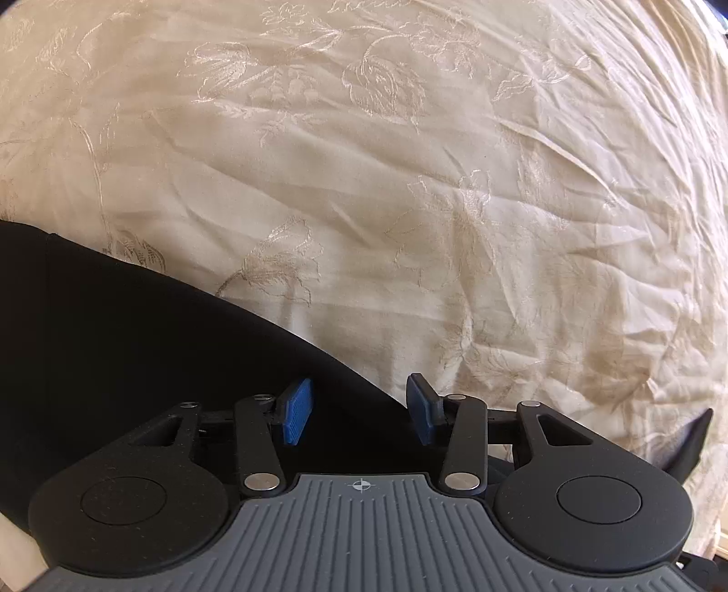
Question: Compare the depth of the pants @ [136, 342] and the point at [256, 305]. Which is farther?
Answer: Farther: the point at [256, 305]

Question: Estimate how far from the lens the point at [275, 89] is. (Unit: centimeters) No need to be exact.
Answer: Approximately 16cm.

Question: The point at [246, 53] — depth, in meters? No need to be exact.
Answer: 0.15m.

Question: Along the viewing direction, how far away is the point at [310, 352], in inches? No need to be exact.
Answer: Somewhere near 5in.

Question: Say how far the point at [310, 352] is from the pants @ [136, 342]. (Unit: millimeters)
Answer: About 79mm apart.

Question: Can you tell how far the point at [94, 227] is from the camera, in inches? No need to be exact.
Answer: 5in or so.

